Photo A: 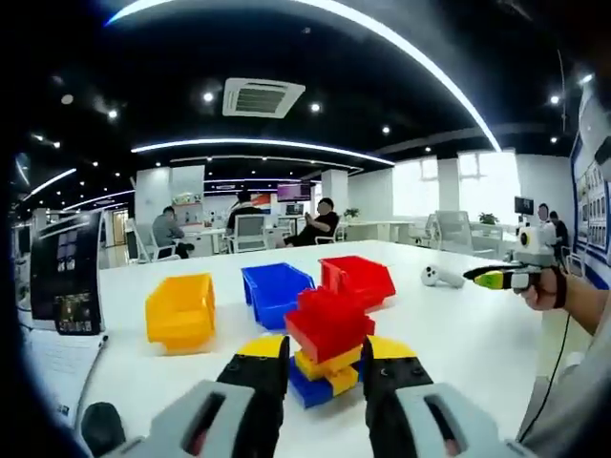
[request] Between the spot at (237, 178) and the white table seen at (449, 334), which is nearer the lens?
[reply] the white table seen at (449, 334)
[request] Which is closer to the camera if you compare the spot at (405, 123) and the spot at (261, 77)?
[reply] the spot at (261, 77)
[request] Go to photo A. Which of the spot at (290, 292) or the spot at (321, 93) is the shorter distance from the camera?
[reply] the spot at (290, 292)
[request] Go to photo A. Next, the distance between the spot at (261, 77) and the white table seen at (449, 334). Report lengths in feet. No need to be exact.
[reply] 8 feet
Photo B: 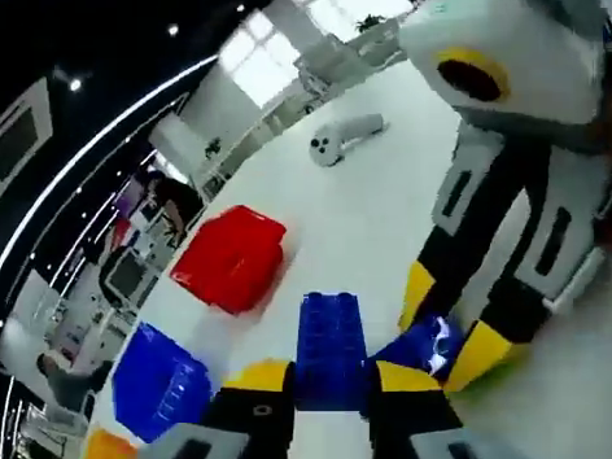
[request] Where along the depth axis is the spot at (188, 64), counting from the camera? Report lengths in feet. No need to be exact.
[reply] 14 feet
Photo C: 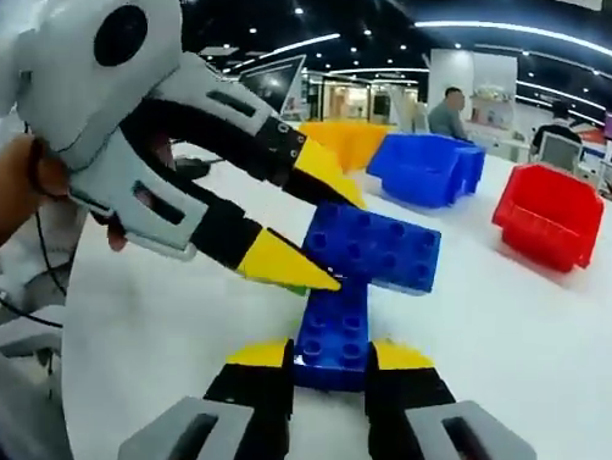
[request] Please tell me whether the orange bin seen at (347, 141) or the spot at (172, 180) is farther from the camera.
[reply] the orange bin seen at (347, 141)
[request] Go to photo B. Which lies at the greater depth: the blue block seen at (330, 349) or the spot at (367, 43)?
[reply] the spot at (367, 43)
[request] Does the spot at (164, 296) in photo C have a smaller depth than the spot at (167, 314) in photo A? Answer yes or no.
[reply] yes
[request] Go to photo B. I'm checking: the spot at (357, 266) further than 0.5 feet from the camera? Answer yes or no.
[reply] yes
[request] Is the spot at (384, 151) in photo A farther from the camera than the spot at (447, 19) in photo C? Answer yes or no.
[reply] yes
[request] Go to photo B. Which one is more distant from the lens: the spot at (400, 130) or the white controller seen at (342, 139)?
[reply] the white controller seen at (342, 139)
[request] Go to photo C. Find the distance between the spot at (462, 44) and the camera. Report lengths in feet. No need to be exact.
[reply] 11 feet
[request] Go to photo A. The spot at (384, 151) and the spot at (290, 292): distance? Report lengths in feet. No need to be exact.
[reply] 17 feet
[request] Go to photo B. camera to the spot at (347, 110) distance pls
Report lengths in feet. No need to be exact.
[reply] 2 feet
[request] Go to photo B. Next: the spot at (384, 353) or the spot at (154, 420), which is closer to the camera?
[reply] the spot at (384, 353)
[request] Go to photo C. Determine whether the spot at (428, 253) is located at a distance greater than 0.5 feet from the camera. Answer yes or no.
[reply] no
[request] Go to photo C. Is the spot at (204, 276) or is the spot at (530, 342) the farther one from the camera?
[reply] the spot at (204, 276)
